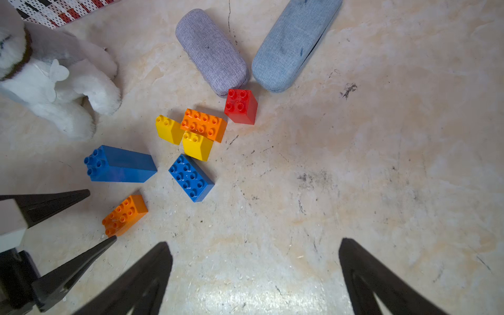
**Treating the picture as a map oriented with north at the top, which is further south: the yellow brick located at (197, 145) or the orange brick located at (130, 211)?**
the orange brick

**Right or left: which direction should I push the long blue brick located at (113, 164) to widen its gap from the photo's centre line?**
left

